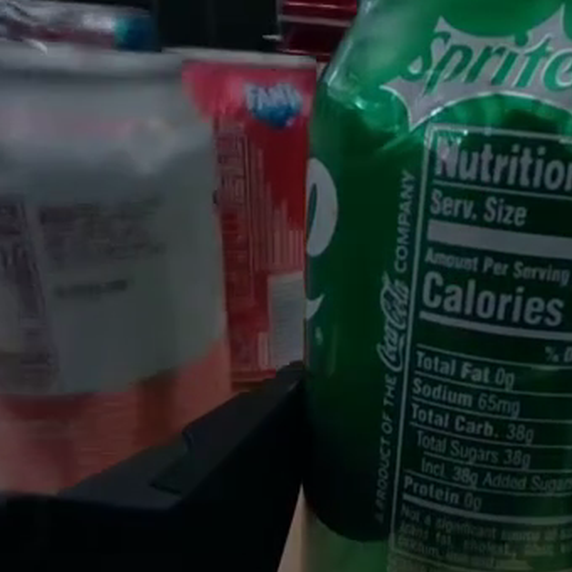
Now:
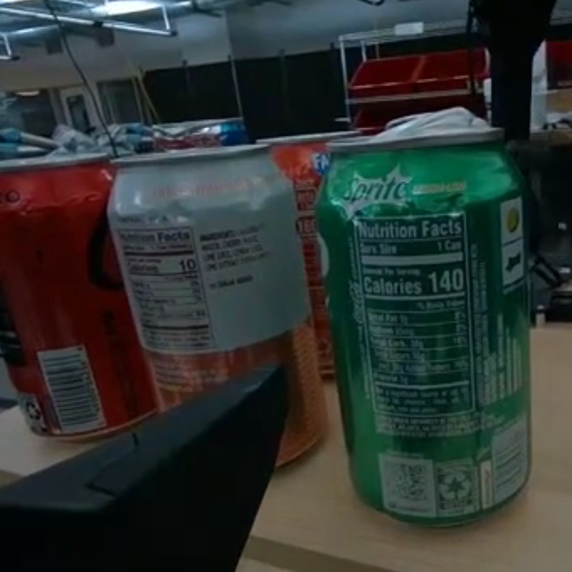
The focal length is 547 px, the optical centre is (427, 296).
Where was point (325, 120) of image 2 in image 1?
[253, 37]
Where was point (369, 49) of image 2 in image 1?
out of view
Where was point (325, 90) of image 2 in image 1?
out of view
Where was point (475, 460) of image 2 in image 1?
out of view
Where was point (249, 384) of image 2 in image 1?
on the gripper
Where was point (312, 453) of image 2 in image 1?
hidden
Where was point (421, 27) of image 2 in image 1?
out of view
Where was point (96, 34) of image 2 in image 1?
out of view
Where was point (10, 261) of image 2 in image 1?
out of view
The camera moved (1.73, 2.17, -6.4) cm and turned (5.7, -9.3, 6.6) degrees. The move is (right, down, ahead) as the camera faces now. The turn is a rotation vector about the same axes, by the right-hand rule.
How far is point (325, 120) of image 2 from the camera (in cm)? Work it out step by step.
In image 1: (253, 37)
Lens distortion: small
With the camera's turn undone = (253, 37) rotated by (-5.7, 9.3, -6.6) degrees = (328, 124)
Disparity in y = 124 - 120 = 4 px, too small to triangulate
Estimated depth ≈ 441.8 cm
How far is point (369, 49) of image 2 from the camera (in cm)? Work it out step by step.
In image 1: out of view, so can't triangulate
Estimated depth ≈ 427.7 cm
